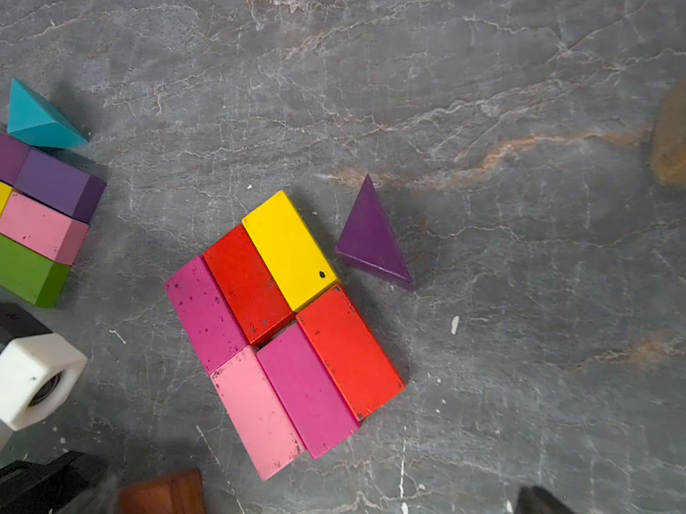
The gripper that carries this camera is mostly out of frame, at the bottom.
the yellow brick seen at (292,257) ahead of fingertips along the approach axis	5.9 inches
the yellow brick seen at (292,257) lateral position vs fingertips	left: 0.6 inches
